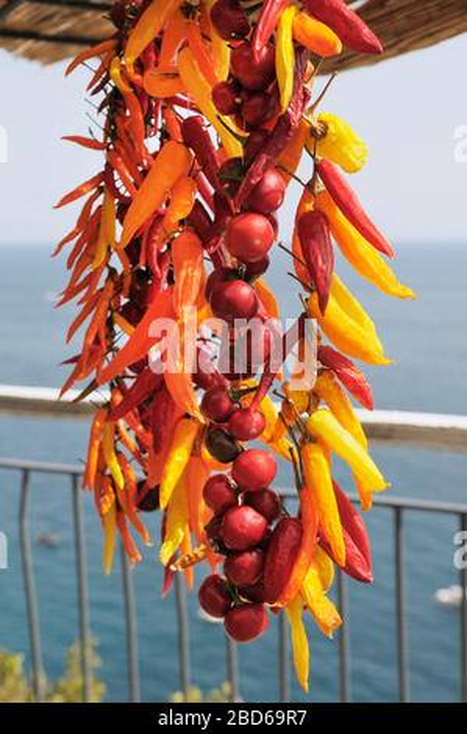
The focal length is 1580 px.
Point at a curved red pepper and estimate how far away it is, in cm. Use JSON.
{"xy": [278, 131], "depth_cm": 121.6}
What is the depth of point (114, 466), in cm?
165.8
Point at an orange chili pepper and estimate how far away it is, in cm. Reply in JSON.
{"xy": [303, 548], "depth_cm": 125.2}
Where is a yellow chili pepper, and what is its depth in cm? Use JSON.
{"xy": [345, 420], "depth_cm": 132.4}
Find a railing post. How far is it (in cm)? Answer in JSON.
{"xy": [30, 589], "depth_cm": 316.6}
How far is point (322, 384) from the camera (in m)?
1.307
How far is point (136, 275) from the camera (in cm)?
156.8
